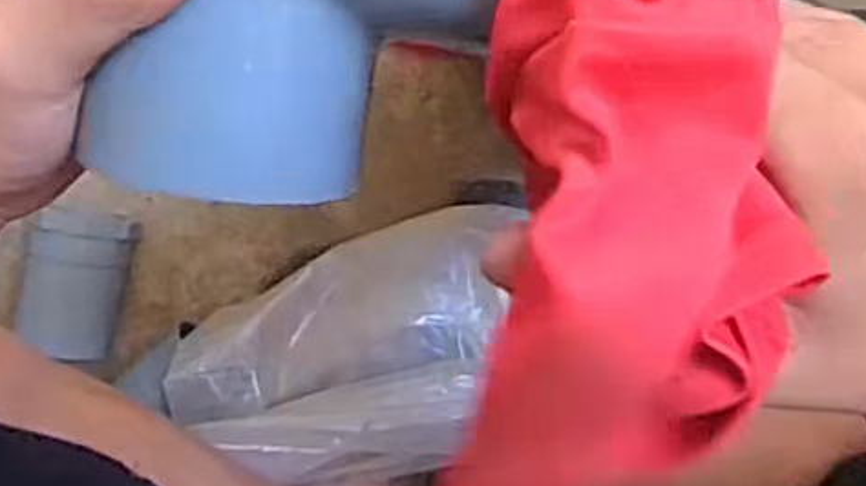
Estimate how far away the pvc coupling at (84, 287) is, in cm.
69.0
